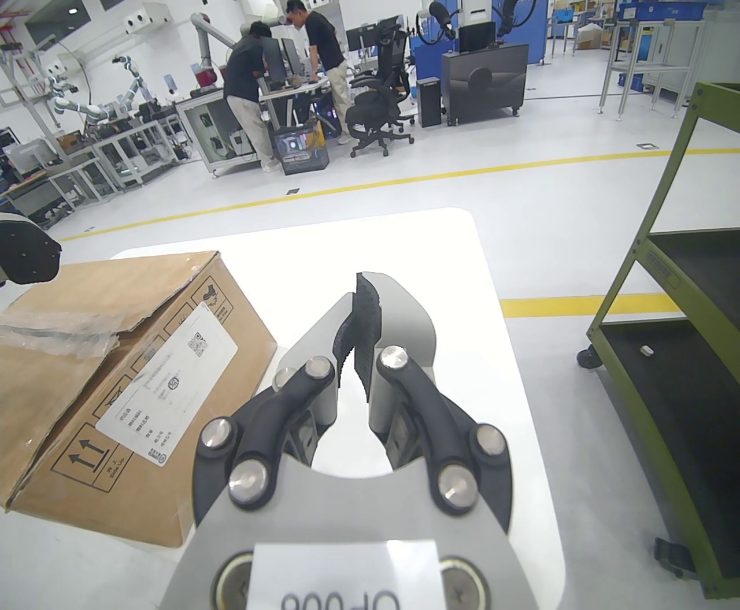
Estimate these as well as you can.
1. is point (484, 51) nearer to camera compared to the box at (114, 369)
No.
